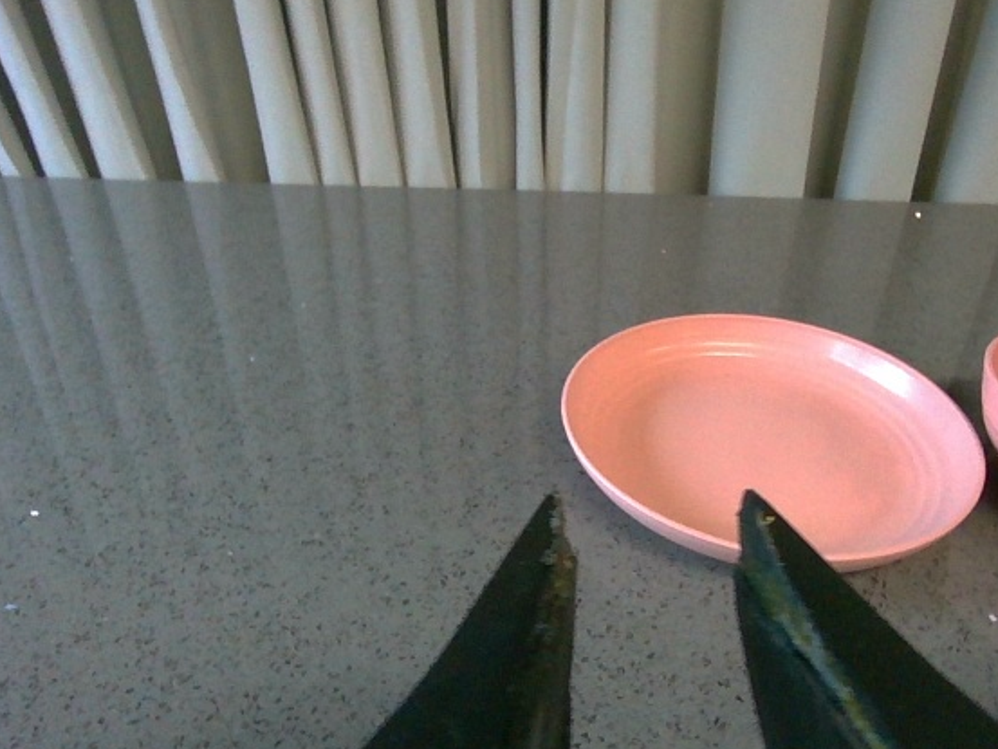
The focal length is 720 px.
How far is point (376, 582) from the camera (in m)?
0.28
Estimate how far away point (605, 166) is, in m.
0.71
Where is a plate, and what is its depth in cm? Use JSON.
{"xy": [692, 412], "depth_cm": 38.3}
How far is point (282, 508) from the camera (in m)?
0.32
